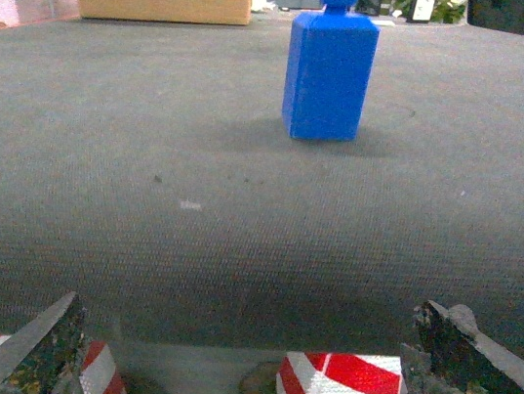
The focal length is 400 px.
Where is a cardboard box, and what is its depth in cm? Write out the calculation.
Position in the image: (219, 2)
Edge pixels: (79, 2), (250, 2)
Apparent size = 250 - 79 = 171 px
True size ≈ 44.9 cm
Depth = focal length × true size / apparent size = 400 × 44.9 / 171 = 105.0 cm
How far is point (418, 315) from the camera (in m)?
0.110
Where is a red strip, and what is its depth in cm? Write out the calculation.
Position in the image: (349, 371)
Edge pixels: (330, 362), (399, 392)
Apparent size = √((399 - 330)² + (392 - 362)²) = 75 px
True size ≈ 12.7 cm
Depth = focal length × true size / apparent size = 400 × 12.7 / 75 = 67.7 cm
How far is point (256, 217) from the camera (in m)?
0.189
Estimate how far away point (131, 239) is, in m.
0.187
